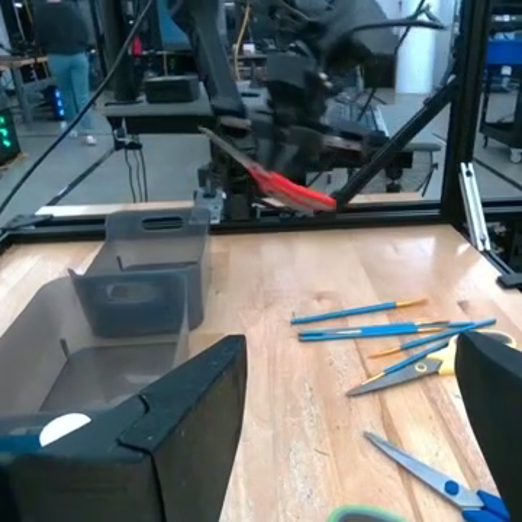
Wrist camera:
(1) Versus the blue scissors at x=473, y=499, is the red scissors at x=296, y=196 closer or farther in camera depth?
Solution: Farther
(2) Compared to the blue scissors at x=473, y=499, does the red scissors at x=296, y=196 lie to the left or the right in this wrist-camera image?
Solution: Left
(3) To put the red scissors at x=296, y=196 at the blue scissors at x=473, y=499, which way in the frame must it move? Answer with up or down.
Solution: Down
